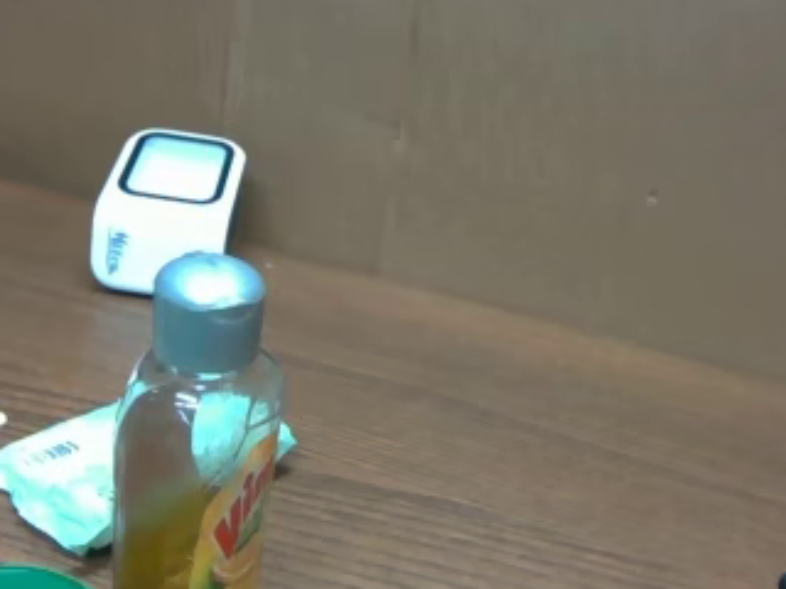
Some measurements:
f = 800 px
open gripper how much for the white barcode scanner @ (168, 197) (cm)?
around 9.0 centimetres
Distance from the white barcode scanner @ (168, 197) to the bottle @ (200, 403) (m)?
around 0.354 metres
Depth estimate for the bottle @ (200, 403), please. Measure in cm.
around 22.4 centimetres
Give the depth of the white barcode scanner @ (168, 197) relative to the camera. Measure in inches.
around 21.6 inches
